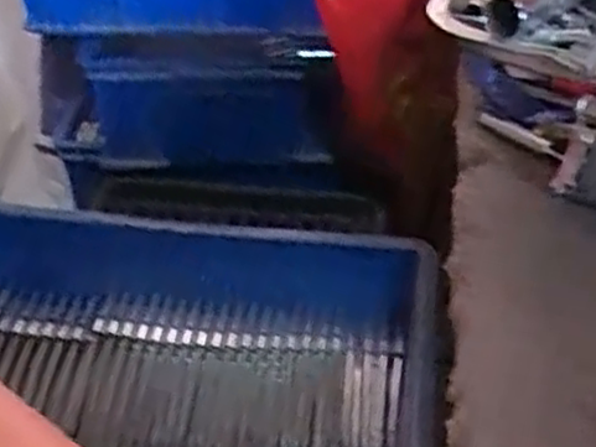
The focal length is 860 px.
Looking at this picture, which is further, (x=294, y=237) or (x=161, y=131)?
(x=161, y=131)

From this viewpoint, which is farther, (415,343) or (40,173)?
(40,173)

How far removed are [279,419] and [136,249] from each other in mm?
187

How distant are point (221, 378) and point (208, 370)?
1.2cm

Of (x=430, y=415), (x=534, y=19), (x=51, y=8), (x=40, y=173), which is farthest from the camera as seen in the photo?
(x=40, y=173)

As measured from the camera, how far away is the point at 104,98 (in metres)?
1.000

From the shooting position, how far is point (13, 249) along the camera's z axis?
2.457 feet

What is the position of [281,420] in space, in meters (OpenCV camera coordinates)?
(-0.012, 0.161, 0.711)

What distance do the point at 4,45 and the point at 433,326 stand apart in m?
0.912

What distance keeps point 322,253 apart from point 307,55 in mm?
344

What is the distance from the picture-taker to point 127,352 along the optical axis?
739mm

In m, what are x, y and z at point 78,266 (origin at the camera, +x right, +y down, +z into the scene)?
(-0.185, 0.036, 0.760)

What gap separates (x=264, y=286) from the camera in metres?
0.730

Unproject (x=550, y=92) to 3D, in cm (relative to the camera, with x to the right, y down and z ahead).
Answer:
(17.9, -9.3, 58.9)

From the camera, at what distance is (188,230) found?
2.433ft

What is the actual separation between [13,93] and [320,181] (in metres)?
0.531

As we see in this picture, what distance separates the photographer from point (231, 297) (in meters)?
0.738

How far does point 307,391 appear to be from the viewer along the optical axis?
711 millimetres

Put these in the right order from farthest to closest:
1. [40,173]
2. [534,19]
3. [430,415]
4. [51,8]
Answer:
[40,173], [51,8], [430,415], [534,19]

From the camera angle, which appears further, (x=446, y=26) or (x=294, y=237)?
(x=294, y=237)

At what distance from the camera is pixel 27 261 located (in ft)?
2.490

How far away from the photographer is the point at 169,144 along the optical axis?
3.359ft

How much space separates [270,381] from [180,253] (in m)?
0.134
